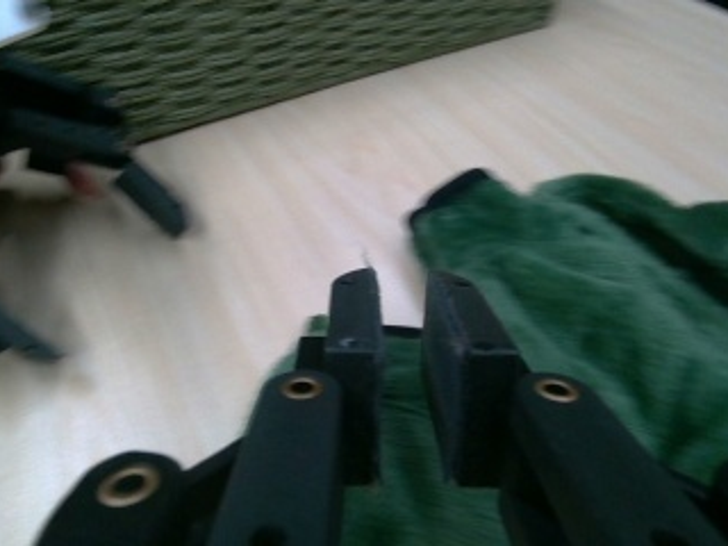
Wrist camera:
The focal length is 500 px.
Query: When you look at this photo, can you tell me which of the two, the spot at pixel (487, 276) or the spot at pixel (276, 249), is positioned farther away from the camera that took it?
A. the spot at pixel (276, 249) B. the spot at pixel (487, 276)
Result: A. the spot at pixel (276, 249)
Query: how far apart the spot at pixel (487, 276) and the spot at pixel (290, 80)
A. 9.9 cm B. 20.5 cm
Result: B. 20.5 cm
Query: Can you tell how far the spot at pixel (19, 117) is from the camera?
A. 20.4 cm B. 10.6 cm
Result: A. 20.4 cm
Query: For this image, determine the depth of the spot at pixel (292, 171).
A. 74.8 cm B. 46.5 cm C. 28.9 cm D. 120.3 cm
Result: C. 28.9 cm
Query: Next: the spot at pixel (35, 513) or the spot at pixel (290, 80), which is closer to the camera?
A. the spot at pixel (290, 80) B. the spot at pixel (35, 513)
Result: B. the spot at pixel (35, 513)
Query: What's the depth of the spot at pixel (324, 137) in this frame?
A. 16.7 cm B. 4.9 cm C. 9.1 cm D. 30.8 cm
Result: D. 30.8 cm
